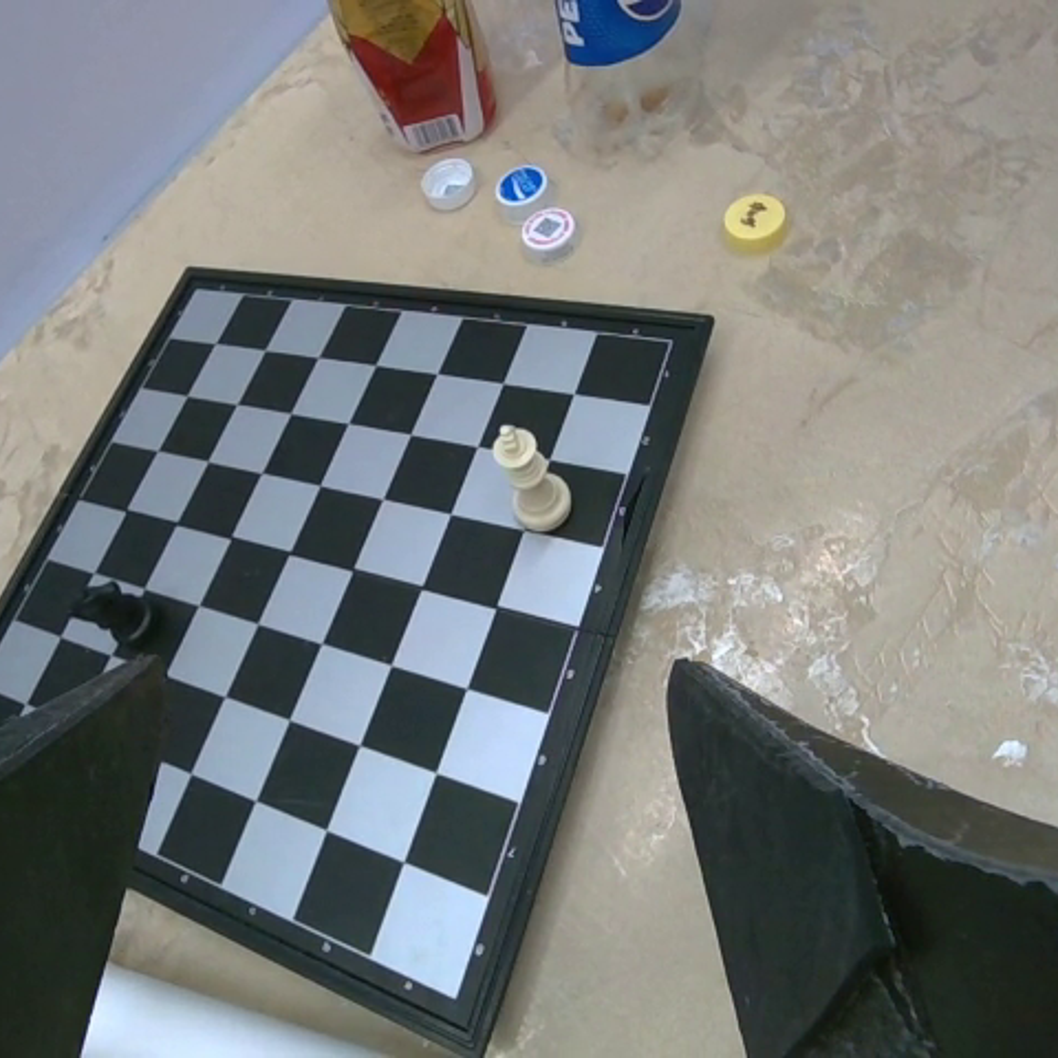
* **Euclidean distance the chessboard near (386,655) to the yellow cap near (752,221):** 27.5 centimeters
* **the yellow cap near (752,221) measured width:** 2.9 centimeters
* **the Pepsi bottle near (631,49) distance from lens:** 41.1 centimeters
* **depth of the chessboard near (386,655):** 36.5 centimeters
